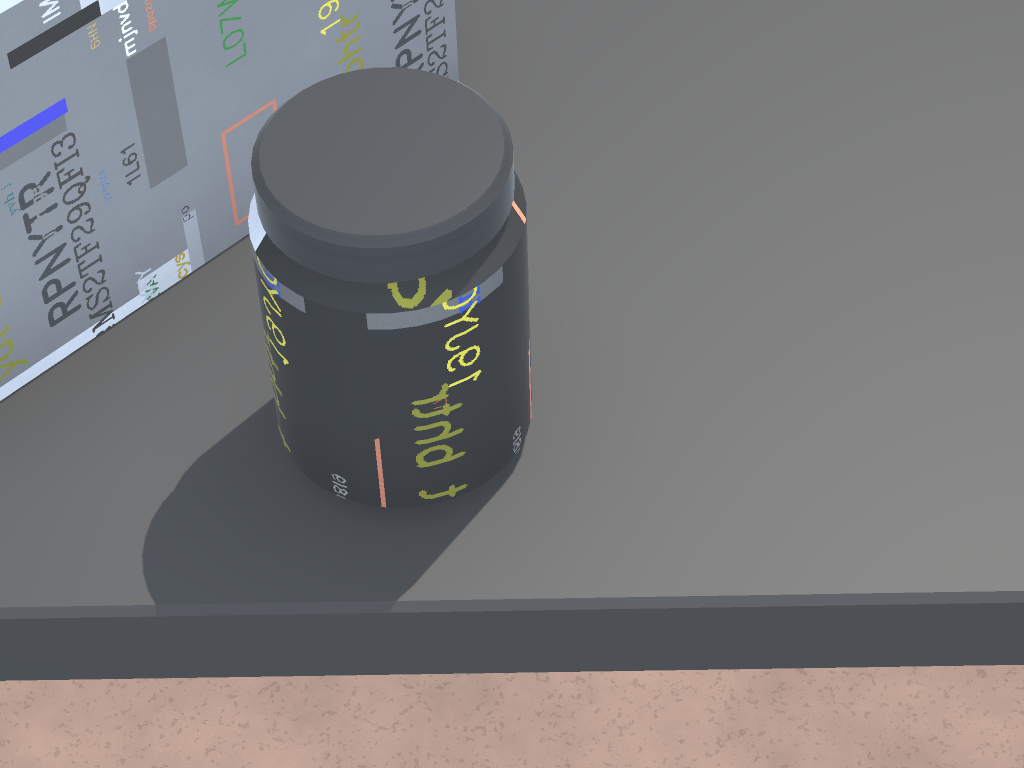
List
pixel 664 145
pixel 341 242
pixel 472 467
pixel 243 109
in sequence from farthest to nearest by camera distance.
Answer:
pixel 664 145 → pixel 243 109 → pixel 472 467 → pixel 341 242

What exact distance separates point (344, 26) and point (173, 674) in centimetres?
17.7

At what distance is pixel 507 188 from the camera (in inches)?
21.12

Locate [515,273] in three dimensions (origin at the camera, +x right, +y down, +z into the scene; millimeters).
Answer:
(1, -25, 551)

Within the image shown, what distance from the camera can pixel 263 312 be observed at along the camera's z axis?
564mm

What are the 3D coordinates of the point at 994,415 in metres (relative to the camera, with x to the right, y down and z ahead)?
(0.122, 0.008, 0.608)

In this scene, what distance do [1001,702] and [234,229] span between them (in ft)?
2.796

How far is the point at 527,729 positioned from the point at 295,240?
2.918 feet

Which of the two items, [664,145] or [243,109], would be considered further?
[664,145]

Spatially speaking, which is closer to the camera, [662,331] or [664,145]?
[662,331]

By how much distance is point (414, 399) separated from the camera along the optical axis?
0.556 metres

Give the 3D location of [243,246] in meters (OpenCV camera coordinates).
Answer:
(-0.073, -0.038, 0.654)

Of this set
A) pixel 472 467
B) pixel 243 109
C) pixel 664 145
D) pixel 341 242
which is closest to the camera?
pixel 341 242

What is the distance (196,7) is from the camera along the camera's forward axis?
59.2 cm

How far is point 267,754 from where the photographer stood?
1379mm

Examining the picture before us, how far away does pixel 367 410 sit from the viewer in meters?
0.559

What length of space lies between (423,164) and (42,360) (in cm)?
14.0

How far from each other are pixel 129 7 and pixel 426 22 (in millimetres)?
112

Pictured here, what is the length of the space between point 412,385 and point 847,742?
2.869 feet

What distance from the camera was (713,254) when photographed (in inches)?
25.51

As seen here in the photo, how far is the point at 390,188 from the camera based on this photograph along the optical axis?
0.531m

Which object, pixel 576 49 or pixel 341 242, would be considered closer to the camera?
pixel 341 242

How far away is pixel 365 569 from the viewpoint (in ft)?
1.905
